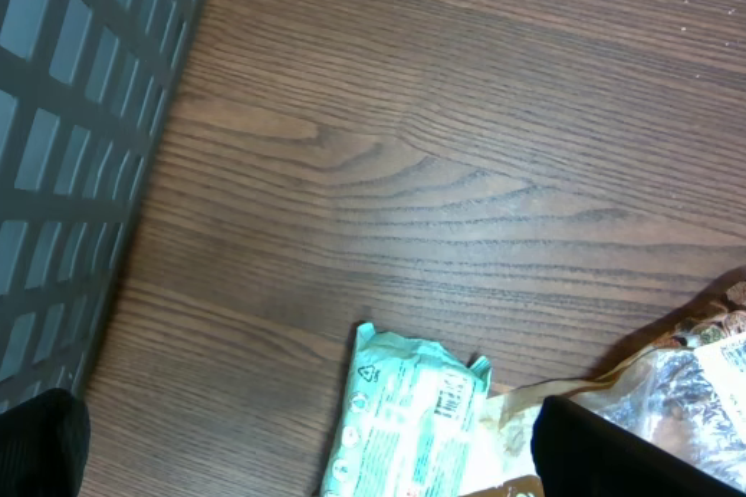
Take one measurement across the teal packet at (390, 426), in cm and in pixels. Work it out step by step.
Real size ≈ 7.2 cm
Endpoints: (342, 415), (469, 446)
Size in the image = √((469 − 342)² + (446 − 415)²) = 131 px
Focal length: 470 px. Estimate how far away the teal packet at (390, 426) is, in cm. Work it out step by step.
Depth = focal length × real size / size in the image = 470 × 7.2 / 131 = 25.8 cm
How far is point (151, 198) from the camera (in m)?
0.289
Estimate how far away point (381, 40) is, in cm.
27.7
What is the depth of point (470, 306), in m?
0.277
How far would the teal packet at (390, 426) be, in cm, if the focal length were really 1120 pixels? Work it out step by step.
Depth = focal length × real size / size in the image = 1120 × 7.2 / 131 = 61.6 cm
